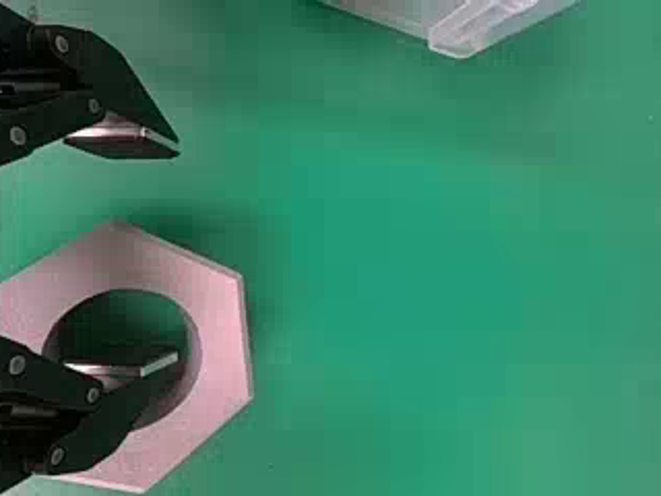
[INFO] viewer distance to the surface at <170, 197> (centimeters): 22.1
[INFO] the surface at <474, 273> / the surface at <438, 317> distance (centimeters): 4.0
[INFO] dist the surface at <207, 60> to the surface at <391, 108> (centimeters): 10.6
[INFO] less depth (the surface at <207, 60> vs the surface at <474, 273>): surface at <207, 60>
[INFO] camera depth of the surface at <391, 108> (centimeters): 26.8
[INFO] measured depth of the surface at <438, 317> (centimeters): 28.0
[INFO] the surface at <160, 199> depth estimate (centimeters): 21.9
